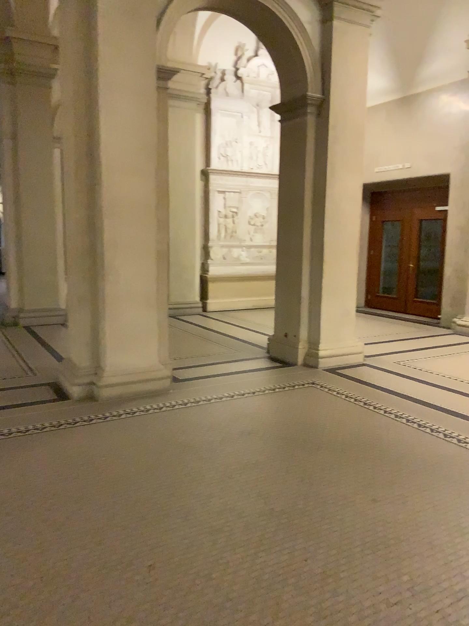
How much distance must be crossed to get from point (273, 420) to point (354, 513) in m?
1.52

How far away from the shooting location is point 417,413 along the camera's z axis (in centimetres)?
454

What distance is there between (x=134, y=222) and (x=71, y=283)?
857mm

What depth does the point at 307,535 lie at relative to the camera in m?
2.69

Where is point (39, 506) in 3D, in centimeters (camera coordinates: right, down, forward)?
(-110, 113, 295)

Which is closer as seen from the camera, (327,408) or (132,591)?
(132,591)

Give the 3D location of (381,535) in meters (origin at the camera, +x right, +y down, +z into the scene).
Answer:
(0.77, 1.19, 2.71)

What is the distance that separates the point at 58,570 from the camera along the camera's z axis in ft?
7.82

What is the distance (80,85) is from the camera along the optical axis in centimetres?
473

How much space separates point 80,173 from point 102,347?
1.64 m

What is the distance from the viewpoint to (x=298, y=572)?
7.87 ft

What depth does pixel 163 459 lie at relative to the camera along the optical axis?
359 centimetres

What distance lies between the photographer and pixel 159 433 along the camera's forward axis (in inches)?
161

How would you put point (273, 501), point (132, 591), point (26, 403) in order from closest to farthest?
point (132, 591) < point (273, 501) < point (26, 403)

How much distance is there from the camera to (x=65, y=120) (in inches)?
187

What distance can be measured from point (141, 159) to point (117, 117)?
415 mm

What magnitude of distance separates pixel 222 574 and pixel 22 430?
93.3 inches

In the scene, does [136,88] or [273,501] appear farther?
[136,88]

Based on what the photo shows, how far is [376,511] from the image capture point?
2947mm

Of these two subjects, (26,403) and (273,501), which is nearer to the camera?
(273,501)

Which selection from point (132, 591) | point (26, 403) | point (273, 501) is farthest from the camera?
point (26, 403)

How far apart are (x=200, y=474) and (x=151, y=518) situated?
0.59 metres

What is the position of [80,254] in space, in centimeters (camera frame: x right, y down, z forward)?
(-145, -49, 494)
